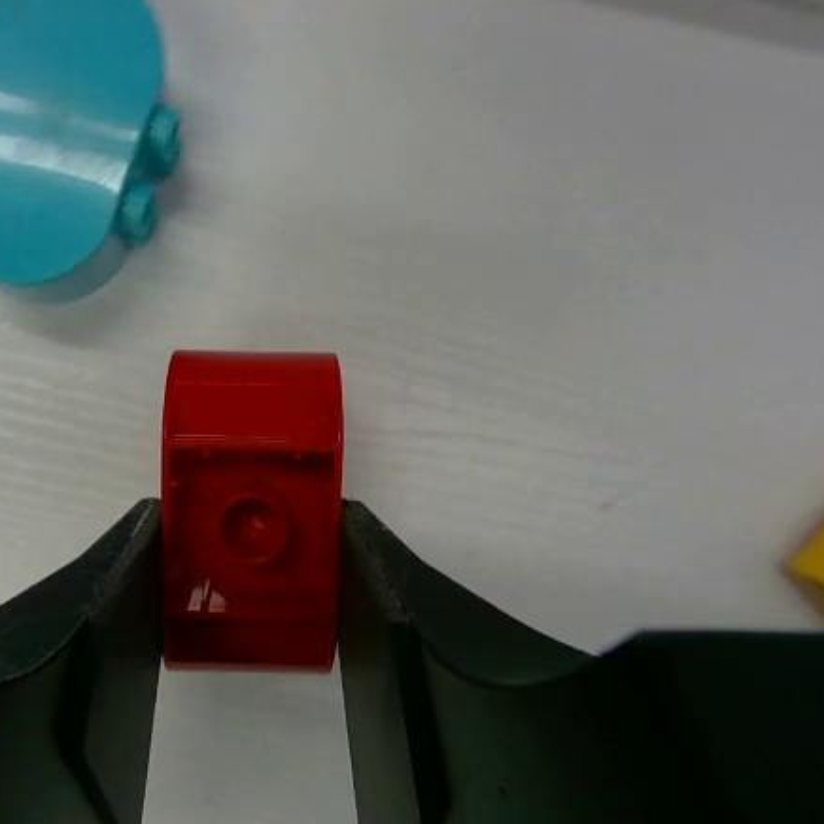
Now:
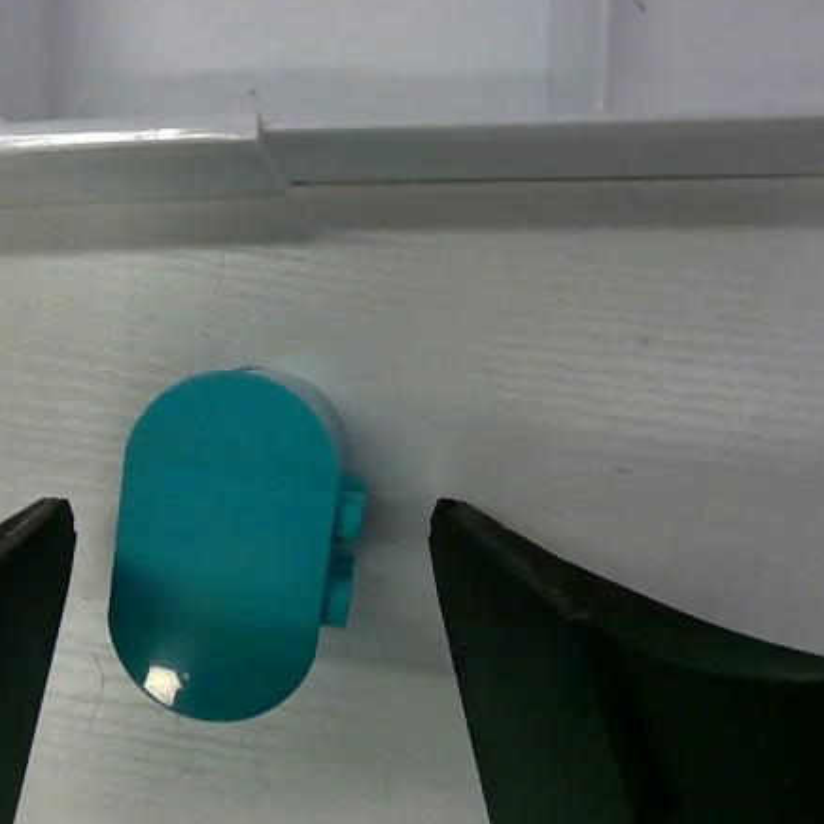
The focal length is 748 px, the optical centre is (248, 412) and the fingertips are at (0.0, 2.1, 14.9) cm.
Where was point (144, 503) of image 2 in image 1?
out of view
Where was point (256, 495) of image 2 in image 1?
[81, 70]
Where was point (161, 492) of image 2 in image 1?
out of view
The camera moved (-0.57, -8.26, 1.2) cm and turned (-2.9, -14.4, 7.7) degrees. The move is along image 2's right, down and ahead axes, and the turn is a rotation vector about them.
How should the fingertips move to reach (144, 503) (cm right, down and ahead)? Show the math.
In image 1: out of view, so can't triangulate
Depth by eye ~ 13.2 cm
Right of the camera = (x - centre x) * depth / focal length = (144 - 248) * 13.2 / 748 = -1.8 cm
Down from the camera = (y - centre y) * depth / focal length = (503 - 412) * 13.2 / 748 = 1.6 cm
From the fingertips = (right, down, depth) - fingertips = (-1.8, 1.6, 13.2) - (0.0, 2.1, 14.9) = (-1.8, -0.5, -1.7) cm
Between the fingers? maybe
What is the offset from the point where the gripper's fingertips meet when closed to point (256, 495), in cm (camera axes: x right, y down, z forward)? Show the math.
In image 1: (81, 70)
Lens distortion: small
With the camera's turn undone = (81, 70) rotated by (2.9, 14.4, -7.7) degrees = (223, 48)
Disparity in y = 48 - 495 = -447 px
Pixels from centre = 48 - 412 = -364 px
Depth = (focal length * move down - pixels from centre * move ahead) / disparity = (748 * (-8.26) - (-364) * 1.2) / (-447) = (-6178.48 - (-436.8)) / (-447) = -5741.68 / (-447) = 12.8 cm
Right of the camera = (x - centre x) * depth / focal length = (256 - 248) * 12.8 / 748 = 0.1 cm
Down from the camera = (y - centre y) * depth / focal length = (495 - 412) * 12.8 / 748 = 1.4 cm
From the fingertips = (right, down, depth) - fingertips = (0.1, 1.4, 12.8) - (0.0, 2.1, 14.9) = (0.1, -0.7, -2.1) cm
Between the fingers? no
